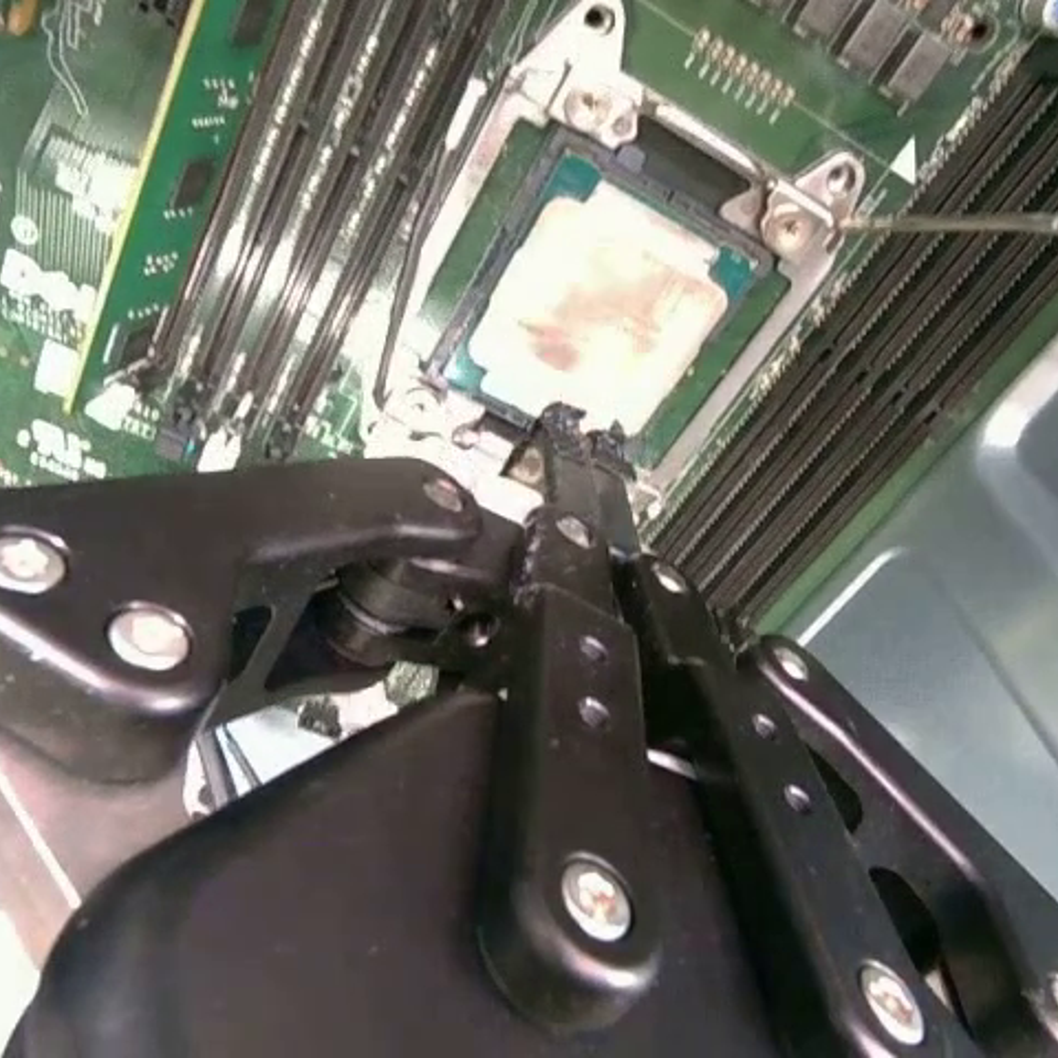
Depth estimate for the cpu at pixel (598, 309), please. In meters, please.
0.177 m
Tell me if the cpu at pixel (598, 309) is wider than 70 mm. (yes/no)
No
